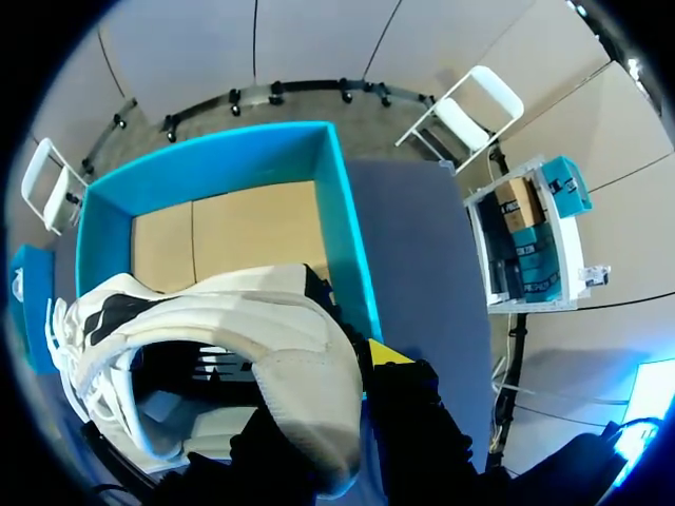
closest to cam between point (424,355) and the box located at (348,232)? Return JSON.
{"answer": "box located at (348,232)"}
